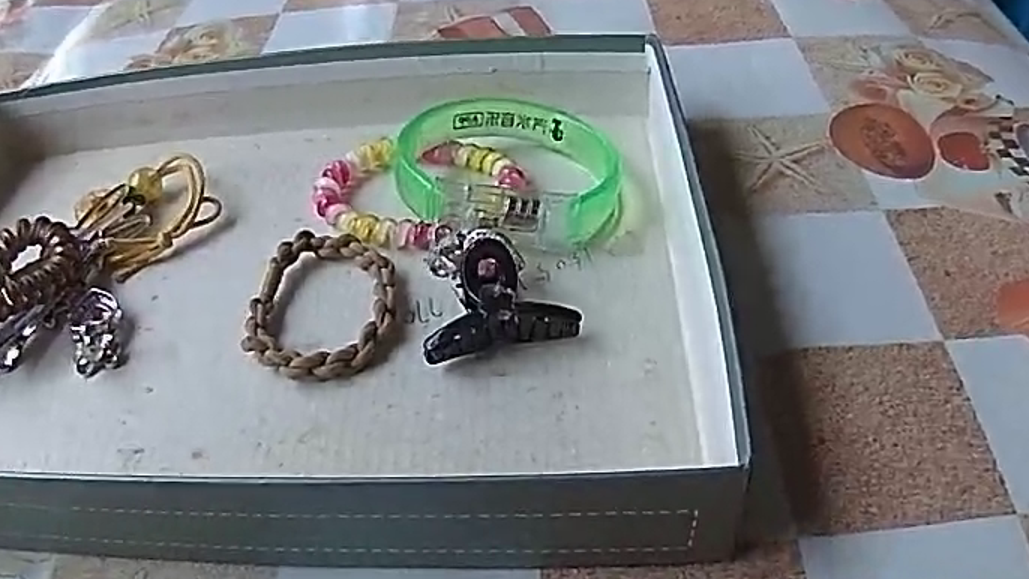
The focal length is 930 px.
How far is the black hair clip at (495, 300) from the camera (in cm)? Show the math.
True size ~ 3.3 cm
Opposite edges: (482, 231), (504, 344)
Size in the image = sqrt((504 - 482)**2 + (344 - 231)**2) = 115 px
Distance from the camera = focal length * true size / size in the image = 930 * 3.3 / 115 = 26.7 cm
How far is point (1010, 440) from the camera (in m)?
0.229
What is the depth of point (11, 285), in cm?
27.1
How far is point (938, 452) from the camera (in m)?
0.230
